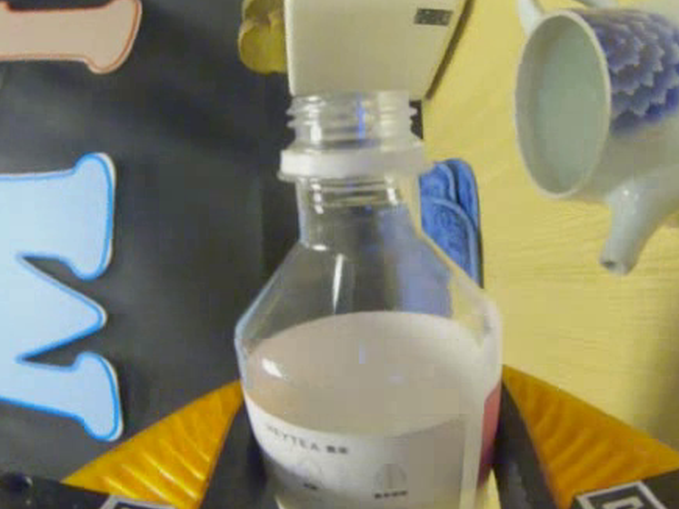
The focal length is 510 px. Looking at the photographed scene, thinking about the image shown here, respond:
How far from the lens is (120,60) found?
1.910 ft

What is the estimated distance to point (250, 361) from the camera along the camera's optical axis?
0.112 m

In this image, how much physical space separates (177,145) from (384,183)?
0.531 metres

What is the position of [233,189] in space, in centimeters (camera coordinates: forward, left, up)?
(57.5, 12.6, 8.4)

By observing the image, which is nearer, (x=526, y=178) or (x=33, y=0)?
(x=526, y=178)

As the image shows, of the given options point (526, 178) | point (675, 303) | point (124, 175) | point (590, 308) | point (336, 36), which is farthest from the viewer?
point (124, 175)

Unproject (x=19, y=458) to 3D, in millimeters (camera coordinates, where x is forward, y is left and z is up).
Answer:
(520, 422, -337)

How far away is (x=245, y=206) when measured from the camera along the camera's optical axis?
57.4 centimetres

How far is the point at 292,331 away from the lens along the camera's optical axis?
10.7 cm

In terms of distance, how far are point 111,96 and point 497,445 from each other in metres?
0.639

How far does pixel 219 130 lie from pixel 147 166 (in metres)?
0.103

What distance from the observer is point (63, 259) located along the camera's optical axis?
0.545 meters

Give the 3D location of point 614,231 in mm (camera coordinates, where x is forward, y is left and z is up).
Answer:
(118, -72, 4)

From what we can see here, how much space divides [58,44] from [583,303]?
2.400 ft

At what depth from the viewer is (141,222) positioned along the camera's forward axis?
0.562 meters

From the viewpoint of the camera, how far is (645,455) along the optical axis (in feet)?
0.287

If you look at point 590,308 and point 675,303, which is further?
point 590,308

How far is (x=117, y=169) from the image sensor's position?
22.27 inches

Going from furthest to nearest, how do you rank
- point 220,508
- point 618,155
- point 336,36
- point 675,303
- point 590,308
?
point 336,36
point 590,308
point 675,303
point 618,155
point 220,508

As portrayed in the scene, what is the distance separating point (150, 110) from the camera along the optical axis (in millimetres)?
578

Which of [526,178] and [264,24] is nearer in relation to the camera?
[526,178]

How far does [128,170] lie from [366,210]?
540 millimetres

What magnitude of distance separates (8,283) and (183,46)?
0.427 meters
